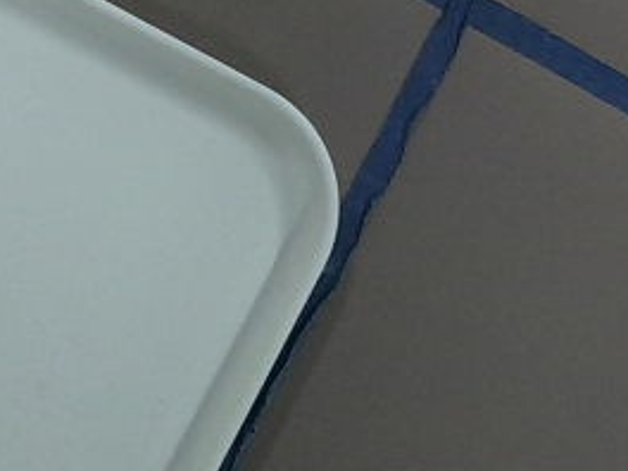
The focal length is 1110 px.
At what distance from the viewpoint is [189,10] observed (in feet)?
0.96

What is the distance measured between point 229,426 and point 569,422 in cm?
9.7

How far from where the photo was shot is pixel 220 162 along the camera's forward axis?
0.29m

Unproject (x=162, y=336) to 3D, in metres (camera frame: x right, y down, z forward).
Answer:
(-0.039, 0.026, 0.296)

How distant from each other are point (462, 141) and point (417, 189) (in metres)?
0.02

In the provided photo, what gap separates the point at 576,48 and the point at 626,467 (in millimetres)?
122

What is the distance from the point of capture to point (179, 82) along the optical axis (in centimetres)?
29.1

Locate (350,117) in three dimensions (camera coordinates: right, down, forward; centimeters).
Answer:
(1.0, -3.2, 30.2)

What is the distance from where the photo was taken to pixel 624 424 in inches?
12.52

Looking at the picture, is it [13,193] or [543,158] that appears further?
[543,158]

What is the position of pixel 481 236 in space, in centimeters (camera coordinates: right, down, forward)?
(4.7, 0.0, 30.9)

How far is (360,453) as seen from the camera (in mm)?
308

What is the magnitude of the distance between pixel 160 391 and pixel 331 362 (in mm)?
46

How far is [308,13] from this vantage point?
0.980ft

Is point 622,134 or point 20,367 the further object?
point 622,134

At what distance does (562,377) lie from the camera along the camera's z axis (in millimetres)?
315

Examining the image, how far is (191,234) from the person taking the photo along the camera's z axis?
295mm

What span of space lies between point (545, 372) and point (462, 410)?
0.086 feet

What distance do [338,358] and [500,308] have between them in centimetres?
4.8

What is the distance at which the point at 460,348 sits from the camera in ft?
1.02
